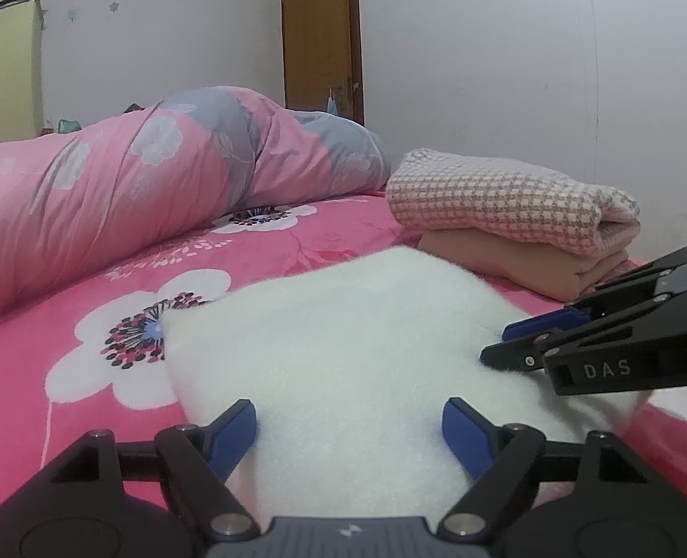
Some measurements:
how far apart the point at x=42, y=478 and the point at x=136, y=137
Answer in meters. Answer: 0.639 m
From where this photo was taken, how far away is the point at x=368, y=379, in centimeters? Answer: 17.0 cm
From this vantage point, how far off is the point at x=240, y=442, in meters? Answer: 0.121 m
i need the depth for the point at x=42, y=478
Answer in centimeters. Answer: 5.8 cm
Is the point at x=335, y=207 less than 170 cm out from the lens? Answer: yes
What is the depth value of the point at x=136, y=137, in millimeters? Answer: 562 mm
